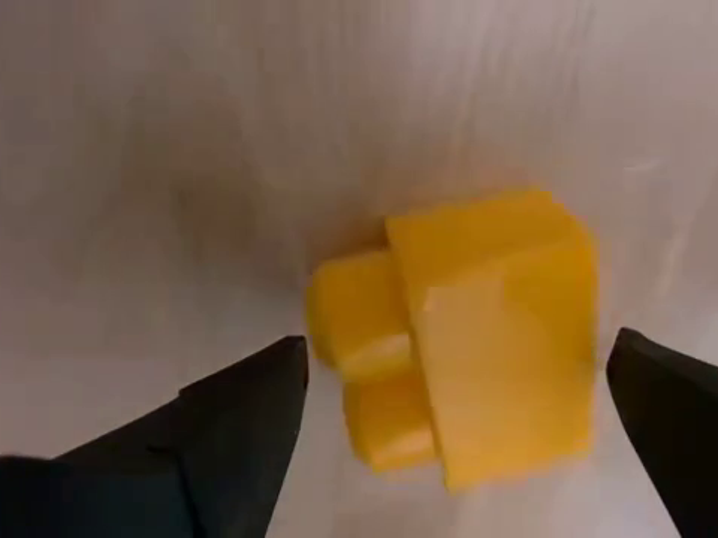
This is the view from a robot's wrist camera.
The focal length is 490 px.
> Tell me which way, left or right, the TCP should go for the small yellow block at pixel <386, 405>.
Pretty sure it's left.
